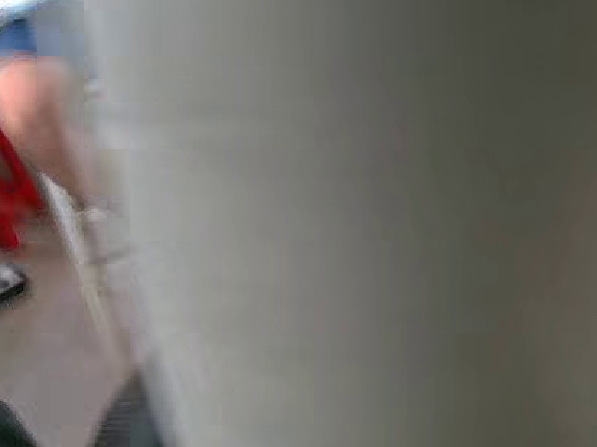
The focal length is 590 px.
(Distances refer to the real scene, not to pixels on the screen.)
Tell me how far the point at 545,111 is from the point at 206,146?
2.8 cm

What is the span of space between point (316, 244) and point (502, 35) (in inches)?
0.89

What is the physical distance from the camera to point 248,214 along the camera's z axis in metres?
0.05

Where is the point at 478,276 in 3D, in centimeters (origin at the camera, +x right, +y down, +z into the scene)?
(1.6, 0.5, 5.1)

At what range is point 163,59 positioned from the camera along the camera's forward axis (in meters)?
0.05

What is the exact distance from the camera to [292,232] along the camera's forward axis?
0.168ft

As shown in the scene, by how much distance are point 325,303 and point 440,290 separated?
0.034 ft

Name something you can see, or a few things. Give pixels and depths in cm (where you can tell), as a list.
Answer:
- blurred person (13,32)
- leg (387,205): 4.9 cm

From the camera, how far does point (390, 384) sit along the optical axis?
0.06 m

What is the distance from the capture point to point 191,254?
0.06m

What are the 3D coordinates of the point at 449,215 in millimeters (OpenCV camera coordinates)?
(13, -1, 49)

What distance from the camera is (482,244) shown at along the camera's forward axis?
5.0cm

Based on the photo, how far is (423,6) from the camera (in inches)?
1.71

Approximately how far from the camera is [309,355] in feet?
0.18

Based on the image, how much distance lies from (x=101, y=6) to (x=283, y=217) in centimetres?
2.4
